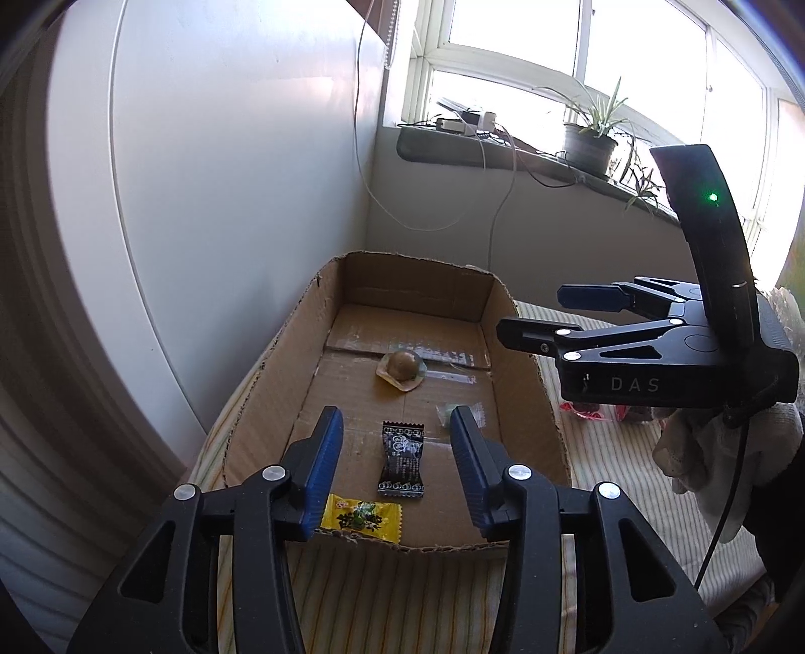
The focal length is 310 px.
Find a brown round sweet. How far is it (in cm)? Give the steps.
Pixel: (403, 364)
Endpoints: (387, 365), (418, 365)
Span in the image = 418 - 387 = 31 px
Physical span ≈ 2.6 cm
Depth = focal length * physical span / span in the image = 310 * 2.6 / 31 = 26.0 cm
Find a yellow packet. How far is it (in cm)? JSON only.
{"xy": [373, 518], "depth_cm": 15.4}
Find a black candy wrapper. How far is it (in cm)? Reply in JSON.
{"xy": [403, 439], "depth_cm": 19.7}
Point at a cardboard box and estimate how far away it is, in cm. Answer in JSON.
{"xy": [367, 305], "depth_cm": 33.4}
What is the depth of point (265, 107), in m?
0.19
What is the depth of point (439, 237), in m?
0.70
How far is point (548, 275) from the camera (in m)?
0.70
